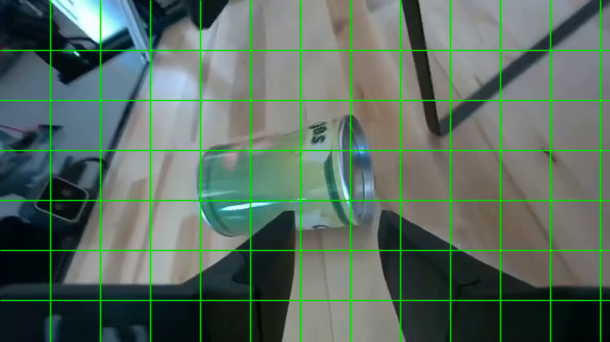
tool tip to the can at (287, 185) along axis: 6.4 centimeters.
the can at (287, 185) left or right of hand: Left.
